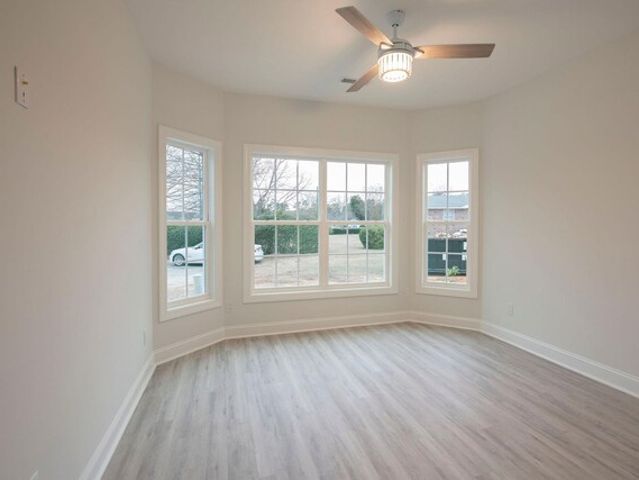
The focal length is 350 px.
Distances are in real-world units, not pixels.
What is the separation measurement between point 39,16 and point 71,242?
0.92 meters

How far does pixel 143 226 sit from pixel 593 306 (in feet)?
13.1

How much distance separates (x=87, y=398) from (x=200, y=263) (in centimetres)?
219

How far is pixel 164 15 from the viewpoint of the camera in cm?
264

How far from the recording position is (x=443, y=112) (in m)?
4.52

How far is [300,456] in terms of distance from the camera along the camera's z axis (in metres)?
2.04

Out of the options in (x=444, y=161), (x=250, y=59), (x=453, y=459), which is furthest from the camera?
(x=444, y=161)

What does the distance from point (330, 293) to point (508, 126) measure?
2899 mm

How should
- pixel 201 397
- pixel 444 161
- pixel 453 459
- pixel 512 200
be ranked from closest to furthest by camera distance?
pixel 453 459 → pixel 201 397 → pixel 512 200 → pixel 444 161

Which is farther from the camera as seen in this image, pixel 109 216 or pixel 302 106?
pixel 302 106

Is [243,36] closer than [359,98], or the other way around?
[243,36]

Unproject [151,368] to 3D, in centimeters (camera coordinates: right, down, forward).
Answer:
(-151, 115, 324)

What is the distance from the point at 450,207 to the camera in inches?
179

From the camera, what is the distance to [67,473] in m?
1.62

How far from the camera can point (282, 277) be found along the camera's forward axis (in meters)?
4.45

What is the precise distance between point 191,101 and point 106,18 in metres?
1.56

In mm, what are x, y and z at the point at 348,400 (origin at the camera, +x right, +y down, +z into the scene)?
(226, 1224, 2672)

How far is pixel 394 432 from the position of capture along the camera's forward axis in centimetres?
225

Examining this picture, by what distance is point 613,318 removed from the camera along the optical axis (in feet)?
9.36

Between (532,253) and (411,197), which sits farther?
(411,197)

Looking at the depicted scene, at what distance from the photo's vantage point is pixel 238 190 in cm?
417

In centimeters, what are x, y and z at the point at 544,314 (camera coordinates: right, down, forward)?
(231, 76, 351)

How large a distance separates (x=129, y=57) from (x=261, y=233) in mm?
2210
